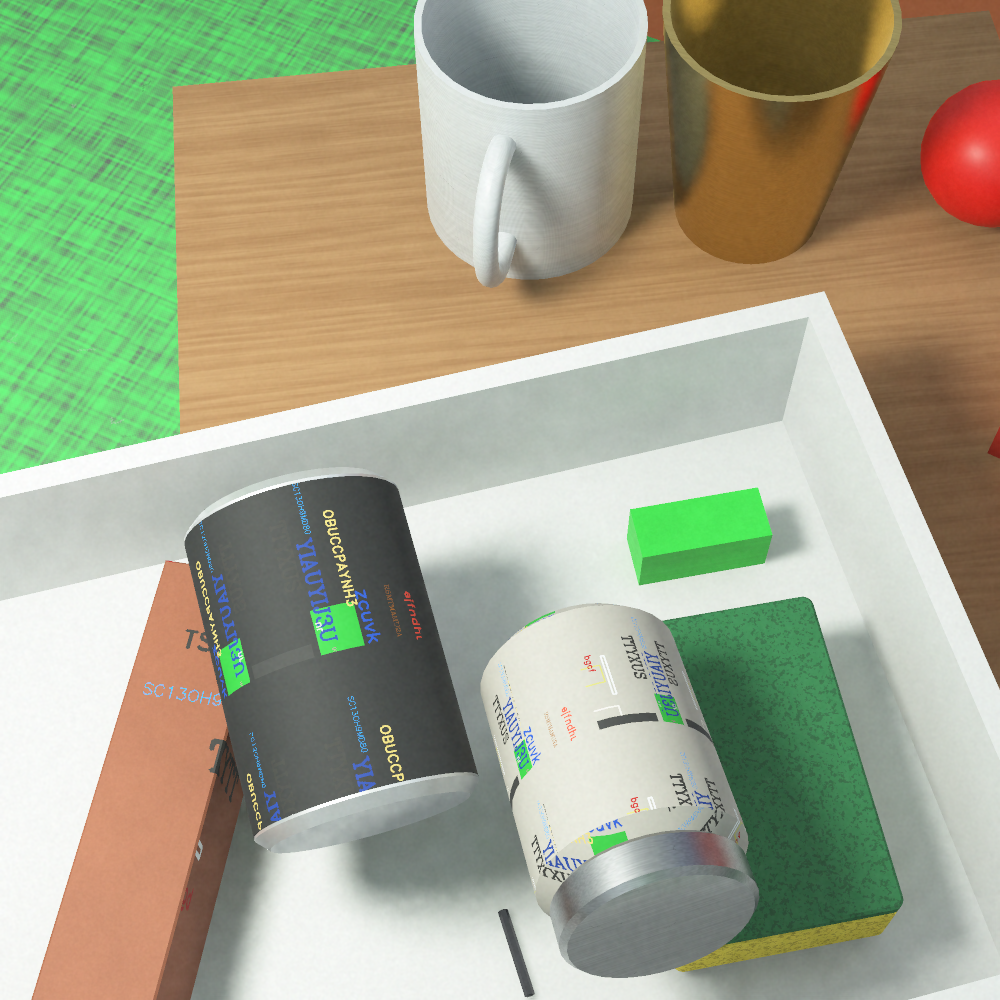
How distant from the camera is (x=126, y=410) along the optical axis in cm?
68.4

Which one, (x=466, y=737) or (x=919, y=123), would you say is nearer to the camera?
(x=466, y=737)

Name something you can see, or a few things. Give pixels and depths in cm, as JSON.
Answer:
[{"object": "block", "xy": [698, 536], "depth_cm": 62.1}, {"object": "can", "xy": [327, 659], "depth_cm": 50.8}]

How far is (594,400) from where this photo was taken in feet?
2.044

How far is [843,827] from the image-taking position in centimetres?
55.0

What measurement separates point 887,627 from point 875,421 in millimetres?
76

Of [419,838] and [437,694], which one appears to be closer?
[437,694]

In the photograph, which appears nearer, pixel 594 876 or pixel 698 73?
pixel 594 876

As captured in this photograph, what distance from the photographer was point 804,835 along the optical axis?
1.801 ft

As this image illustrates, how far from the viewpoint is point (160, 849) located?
540 mm

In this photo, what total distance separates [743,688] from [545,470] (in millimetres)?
132

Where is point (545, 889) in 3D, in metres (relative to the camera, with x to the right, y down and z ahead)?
(0.013, 0.115, 0.489)

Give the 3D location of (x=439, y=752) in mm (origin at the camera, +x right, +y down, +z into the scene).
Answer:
(-19, 78, 511)

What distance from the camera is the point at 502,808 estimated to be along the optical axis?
0.595m

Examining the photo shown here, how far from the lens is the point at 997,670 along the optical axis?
0.622m

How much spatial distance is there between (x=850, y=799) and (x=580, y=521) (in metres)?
0.159

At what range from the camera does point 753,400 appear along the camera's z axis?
2.144 ft

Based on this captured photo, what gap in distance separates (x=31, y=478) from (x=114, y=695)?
0.298 feet
